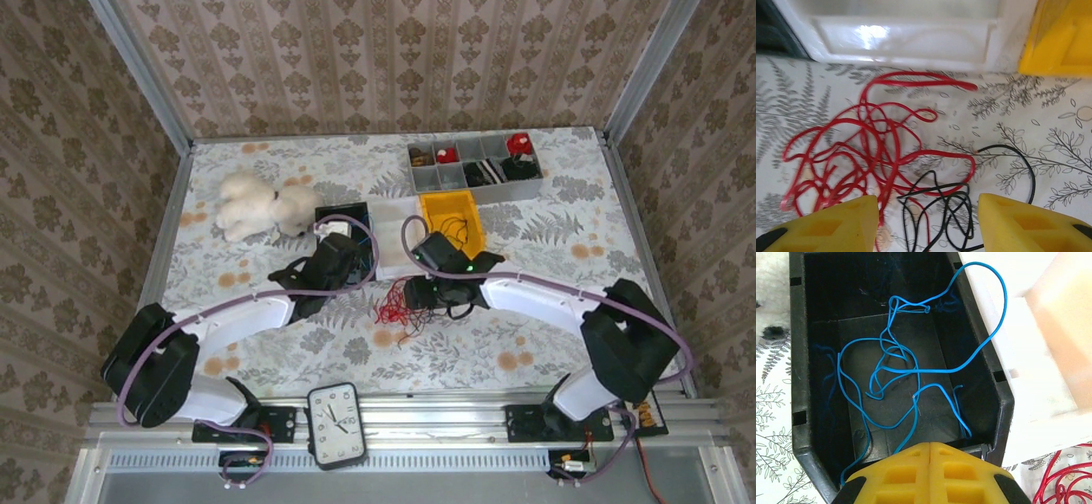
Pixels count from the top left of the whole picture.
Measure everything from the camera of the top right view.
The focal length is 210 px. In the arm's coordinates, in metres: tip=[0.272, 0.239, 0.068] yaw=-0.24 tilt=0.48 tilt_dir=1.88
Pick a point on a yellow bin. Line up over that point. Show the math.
Yellow bin: at (1066, 42)
Where the gripper would land: (947, 173)
Offset right in the image: about 0.056 m
Offset up in the image: about 0.068 m
Image right, in the arm's axes = (cos(yaw), sin(yaw)) = (cos(-0.24), sin(-0.24)) = (0.971, -0.238)
Image up, in the arm's axes = (-sin(yaw), cos(yaw)) = (0.238, 0.971)
Move = offset right * image right + offset up * image up = 0.056 * (0.971, -0.238) + 0.068 * (0.238, 0.971) = (0.071, 0.053) m
New position = tip + move = (0.272, 0.239) + (0.071, 0.053) = (0.343, 0.292) m
Length of the move = sqrt(0.071^2 + 0.053^2) = 0.089 m
Already lined up (within 0.02 m)? 0.089 >= 0.02, so no
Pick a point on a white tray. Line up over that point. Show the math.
White tray: at (903, 36)
Where the gripper would land: (947, 173)
Offset right in the image: about -0.015 m
Offset up in the image: about 0.081 m
Image right, in the arm's axes = (cos(yaw), sin(yaw)) = (cos(-0.24), sin(-0.24)) = (0.971, -0.238)
Image up, in the arm's axes = (-sin(yaw), cos(yaw)) = (0.238, 0.971)
Move = offset right * image right + offset up * image up = -0.015 * (0.971, -0.238) + 0.081 * (0.238, 0.971) = (0.005, 0.082) m
New position = tip + move = (0.272, 0.239) + (0.005, 0.082) = (0.277, 0.321) m
Length of the move = sqrt(0.005^2 + 0.082^2) = 0.082 m
Already lined up (within 0.02 m)? 0.082 >= 0.02, so no
